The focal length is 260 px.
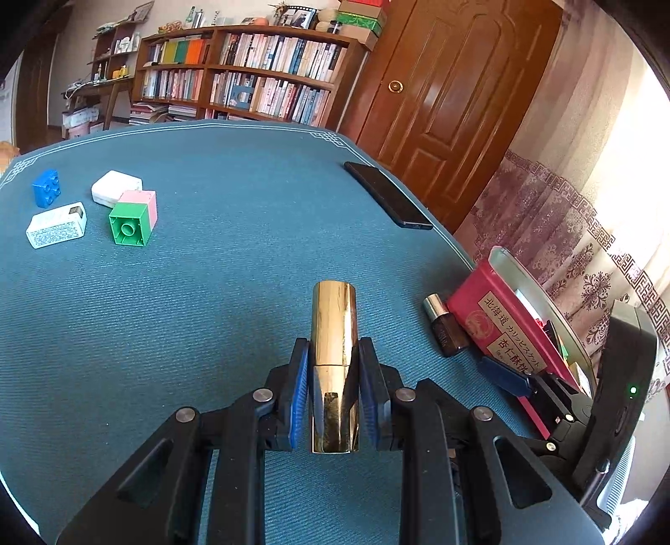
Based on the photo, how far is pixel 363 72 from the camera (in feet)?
3.283

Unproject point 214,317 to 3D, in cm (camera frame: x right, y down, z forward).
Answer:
(-7.8, 2.5, 15.9)

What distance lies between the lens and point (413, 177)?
128.1 centimetres

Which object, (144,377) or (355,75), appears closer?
(144,377)

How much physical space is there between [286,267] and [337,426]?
14.2cm

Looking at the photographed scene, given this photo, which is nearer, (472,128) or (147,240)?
(147,240)

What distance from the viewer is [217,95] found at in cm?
110.8

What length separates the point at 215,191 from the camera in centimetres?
24.8

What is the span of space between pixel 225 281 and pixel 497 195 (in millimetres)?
1251

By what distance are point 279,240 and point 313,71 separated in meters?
1.214

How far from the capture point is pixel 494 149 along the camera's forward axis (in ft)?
3.357

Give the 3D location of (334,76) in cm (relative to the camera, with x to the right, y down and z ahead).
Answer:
(1.7, -96.7, 94.3)

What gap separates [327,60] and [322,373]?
134.5 cm

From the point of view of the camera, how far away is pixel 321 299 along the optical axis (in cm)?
12.1

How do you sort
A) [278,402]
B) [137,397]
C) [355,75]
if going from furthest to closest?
1. [355,75]
2. [137,397]
3. [278,402]

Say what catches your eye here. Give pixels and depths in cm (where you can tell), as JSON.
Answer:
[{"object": "white rounded square box", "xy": [114, 186]}, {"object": "smooth green-and-pink plastic cube block", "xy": [133, 218], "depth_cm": 15.0}, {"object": "white printed rectangular case", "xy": [57, 225]}, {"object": "ribbed teal table mat", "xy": [235, 234], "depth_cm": 21.6}, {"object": "mirror-bright gold metal tube", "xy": [333, 356]}, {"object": "glossy blue plastic stud brick", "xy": [47, 188]}]

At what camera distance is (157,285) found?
15.6cm

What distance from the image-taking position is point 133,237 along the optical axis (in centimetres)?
16.4
